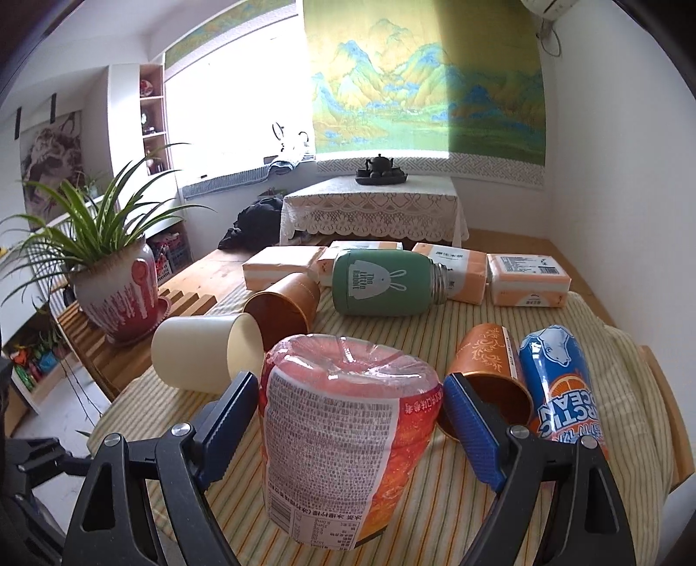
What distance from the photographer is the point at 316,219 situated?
1.092m

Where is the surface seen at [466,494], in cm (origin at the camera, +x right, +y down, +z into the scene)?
(8.1, 13.3, 13.7)

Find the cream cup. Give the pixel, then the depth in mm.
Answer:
(205,353), 191 mm

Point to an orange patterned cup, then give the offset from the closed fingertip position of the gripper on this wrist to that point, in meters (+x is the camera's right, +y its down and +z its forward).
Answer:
(487, 362), offset (0.091, 0.003, 0.029)

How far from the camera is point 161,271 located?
2.080m

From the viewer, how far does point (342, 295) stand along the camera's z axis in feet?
0.942

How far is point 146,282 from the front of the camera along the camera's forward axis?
0.325 meters

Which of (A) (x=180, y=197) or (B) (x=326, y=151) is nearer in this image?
(B) (x=326, y=151)

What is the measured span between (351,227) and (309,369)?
3.336 ft

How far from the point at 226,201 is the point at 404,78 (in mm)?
1644

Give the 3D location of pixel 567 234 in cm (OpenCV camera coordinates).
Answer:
(123.2, -38.0, 110.9)

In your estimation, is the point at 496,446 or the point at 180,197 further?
the point at 180,197

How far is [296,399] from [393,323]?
0.231 m

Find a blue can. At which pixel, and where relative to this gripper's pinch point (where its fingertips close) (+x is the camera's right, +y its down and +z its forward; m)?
(561, 392), offset (0.142, 0.024, 0.001)

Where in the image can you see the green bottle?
[383, 283]

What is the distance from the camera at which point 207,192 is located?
1.948 meters

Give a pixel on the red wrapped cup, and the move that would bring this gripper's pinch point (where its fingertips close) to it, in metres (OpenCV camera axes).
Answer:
(344,444), offset (-0.003, 0.013, -0.045)

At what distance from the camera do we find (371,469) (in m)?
0.086

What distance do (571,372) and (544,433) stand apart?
5.2cm

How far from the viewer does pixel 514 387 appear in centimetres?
15.3

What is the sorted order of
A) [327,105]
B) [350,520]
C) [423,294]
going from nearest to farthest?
1. [350,520]
2. [423,294]
3. [327,105]

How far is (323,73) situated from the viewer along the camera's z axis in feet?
4.061
